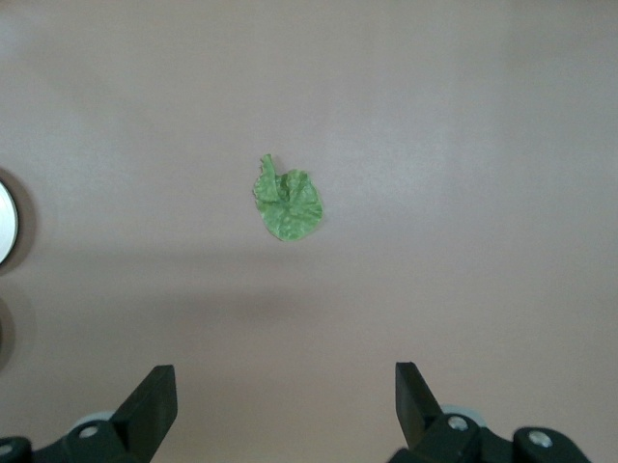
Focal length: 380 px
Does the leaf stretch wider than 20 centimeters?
no
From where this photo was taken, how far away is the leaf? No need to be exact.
around 61 centimeters
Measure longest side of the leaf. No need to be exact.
around 15 centimeters
